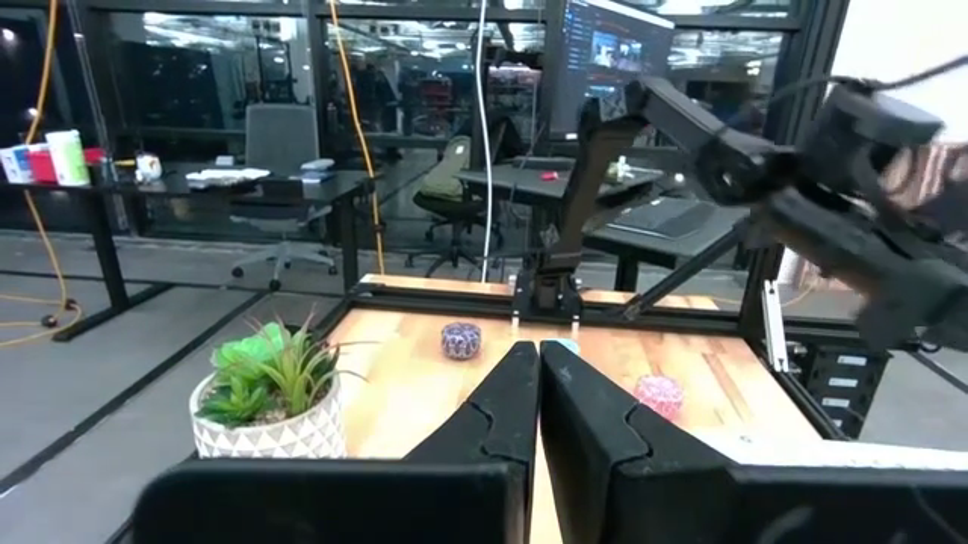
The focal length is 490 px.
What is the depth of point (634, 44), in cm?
145.6
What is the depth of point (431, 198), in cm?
314.2
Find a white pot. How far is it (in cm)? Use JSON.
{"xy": [307, 437], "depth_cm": 43.6}
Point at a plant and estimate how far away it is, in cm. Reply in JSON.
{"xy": [277, 370], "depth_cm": 43.7}
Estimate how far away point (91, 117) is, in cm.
347.7
